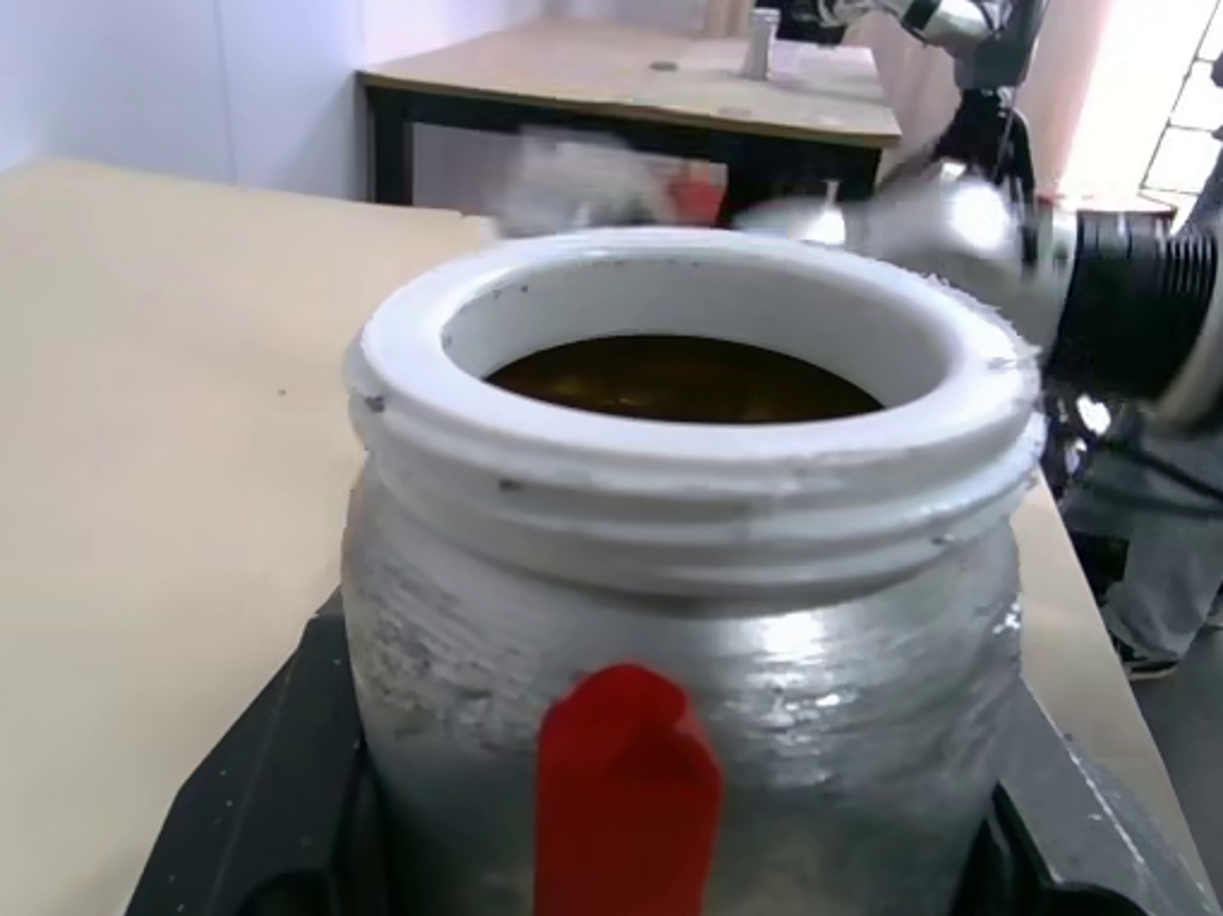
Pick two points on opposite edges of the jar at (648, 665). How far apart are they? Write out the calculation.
Real span ≈ 4.4 cm
Edges: (353, 665), (1017, 665)
Span in pixels = 1017 - 353 = 664 px
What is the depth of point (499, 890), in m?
0.060
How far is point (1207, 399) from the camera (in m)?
0.276
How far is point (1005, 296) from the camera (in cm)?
27.4
